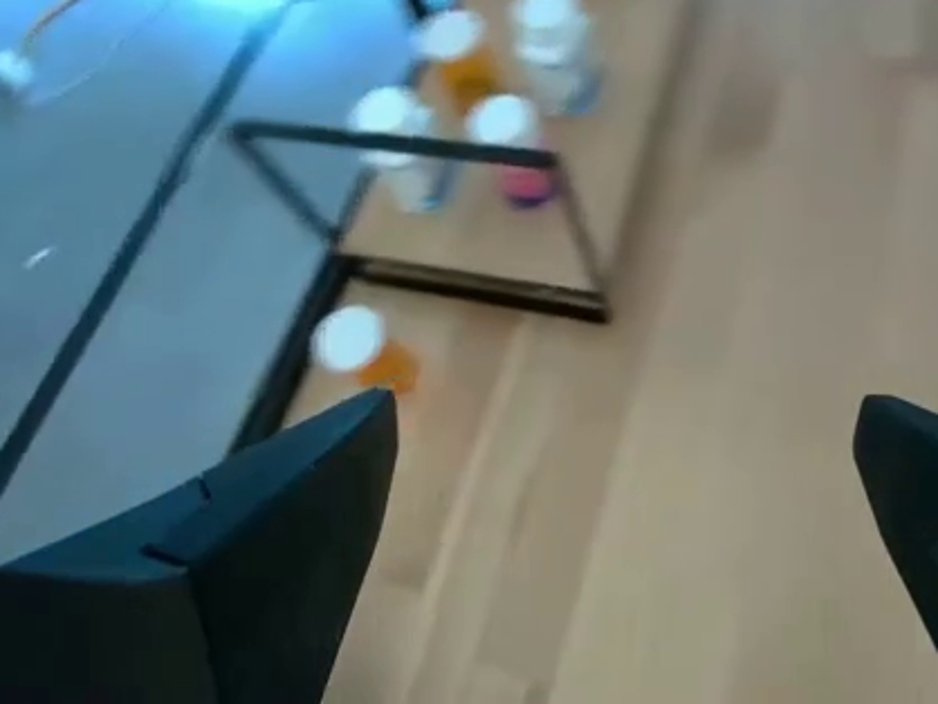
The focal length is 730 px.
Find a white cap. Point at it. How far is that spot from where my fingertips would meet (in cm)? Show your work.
Where the fingertips would meet: at (629, 433), depth ≈ 11.0 cm
White cap: at (348, 337), depth ≈ 46.6 cm
Ahead = object depth - fingertip depth = 46.6 - 11.0 = 35.6 cm
Right of the fingertips ≈ -14.7 cm
Down from the fingertips ≈ 0.1 cm
Straight-line distance = √(ahead² + right² + down²) = √(35.6² + (-14.7)² + 0.1²) = 38.5 cm
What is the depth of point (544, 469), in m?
0.466
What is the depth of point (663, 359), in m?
0.484
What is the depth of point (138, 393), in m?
1.614
